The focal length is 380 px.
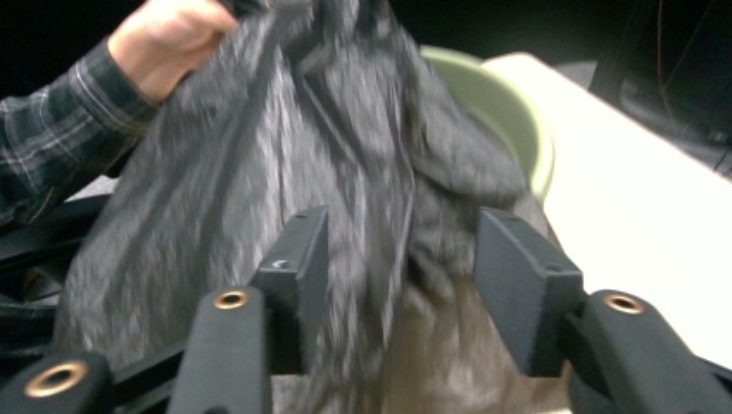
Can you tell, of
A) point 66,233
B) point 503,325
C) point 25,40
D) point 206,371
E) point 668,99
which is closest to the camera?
point 206,371

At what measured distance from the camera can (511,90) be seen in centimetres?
22.1

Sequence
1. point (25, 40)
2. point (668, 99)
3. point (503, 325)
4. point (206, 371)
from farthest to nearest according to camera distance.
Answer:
point (668, 99), point (25, 40), point (503, 325), point (206, 371)

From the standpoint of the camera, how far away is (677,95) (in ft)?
4.468

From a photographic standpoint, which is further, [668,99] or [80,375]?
[668,99]

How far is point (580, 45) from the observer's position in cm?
142.7

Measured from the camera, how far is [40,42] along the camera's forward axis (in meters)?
1.036

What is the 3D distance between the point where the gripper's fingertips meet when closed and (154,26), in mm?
295

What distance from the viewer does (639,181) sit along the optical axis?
423 millimetres

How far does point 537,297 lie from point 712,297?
0.367m

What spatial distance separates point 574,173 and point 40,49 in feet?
4.494

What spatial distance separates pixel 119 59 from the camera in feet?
1.043

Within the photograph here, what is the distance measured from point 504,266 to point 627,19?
1.613 metres

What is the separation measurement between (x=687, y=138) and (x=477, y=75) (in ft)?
5.402

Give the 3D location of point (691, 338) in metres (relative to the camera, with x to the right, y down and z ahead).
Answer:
(0.261, 0.106, 0.299)

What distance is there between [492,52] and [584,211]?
3.704 feet

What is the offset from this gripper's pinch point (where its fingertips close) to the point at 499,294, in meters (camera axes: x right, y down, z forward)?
(0.023, 0.014, -0.022)

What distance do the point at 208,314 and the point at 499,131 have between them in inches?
8.54

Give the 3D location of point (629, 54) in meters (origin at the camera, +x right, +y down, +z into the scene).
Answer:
(0.969, -0.561, 1.368)

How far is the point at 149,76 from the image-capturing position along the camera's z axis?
32.5cm

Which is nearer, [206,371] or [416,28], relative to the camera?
[206,371]

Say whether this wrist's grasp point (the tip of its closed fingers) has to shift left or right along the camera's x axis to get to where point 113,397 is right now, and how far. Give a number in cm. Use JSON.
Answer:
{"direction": "left", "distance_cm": 4.8}

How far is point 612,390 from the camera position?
0.181 ft

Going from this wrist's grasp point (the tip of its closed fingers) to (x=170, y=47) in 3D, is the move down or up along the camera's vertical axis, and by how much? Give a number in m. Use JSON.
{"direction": "up", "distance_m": 0.137}

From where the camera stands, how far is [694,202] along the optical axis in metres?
0.394

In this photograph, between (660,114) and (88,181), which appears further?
(660,114)

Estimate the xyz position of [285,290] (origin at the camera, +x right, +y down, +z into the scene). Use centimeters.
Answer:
(-1.5, 1.6, 7.2)
